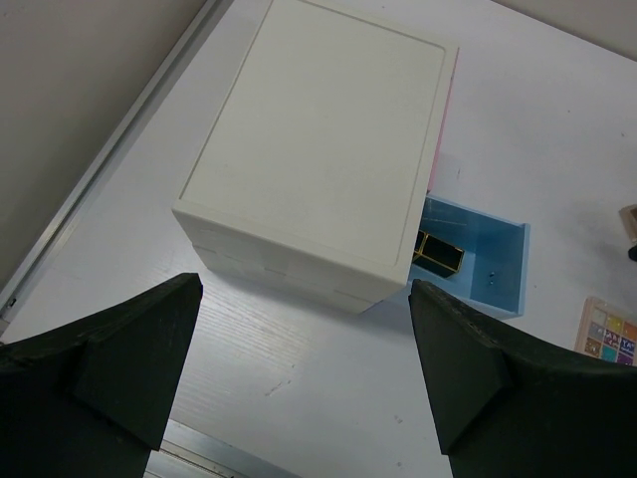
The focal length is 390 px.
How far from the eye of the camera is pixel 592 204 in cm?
49.6

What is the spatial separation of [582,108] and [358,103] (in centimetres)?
42.6

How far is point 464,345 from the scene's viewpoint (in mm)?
95

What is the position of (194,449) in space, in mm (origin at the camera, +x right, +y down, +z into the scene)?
(-117, 195, 365)

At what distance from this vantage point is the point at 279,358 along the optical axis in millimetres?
396

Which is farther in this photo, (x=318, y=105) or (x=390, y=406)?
(x=390, y=406)

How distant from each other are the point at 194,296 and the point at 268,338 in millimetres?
268

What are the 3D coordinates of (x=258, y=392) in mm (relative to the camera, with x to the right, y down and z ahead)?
(-59, 148, 384)

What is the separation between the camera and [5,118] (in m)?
0.363

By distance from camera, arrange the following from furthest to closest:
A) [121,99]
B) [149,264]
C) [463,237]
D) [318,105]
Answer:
1. [121,99]
2. [149,264]
3. [463,237]
4. [318,105]

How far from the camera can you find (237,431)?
0.371 m

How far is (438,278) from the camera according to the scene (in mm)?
356

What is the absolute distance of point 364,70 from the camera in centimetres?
31.5

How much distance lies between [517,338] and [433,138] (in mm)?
241

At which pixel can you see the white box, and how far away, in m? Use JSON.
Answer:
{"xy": [318, 139], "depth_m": 0.292}

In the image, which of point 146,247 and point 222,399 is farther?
point 146,247

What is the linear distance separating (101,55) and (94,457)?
48.4cm

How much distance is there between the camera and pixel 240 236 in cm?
27.7
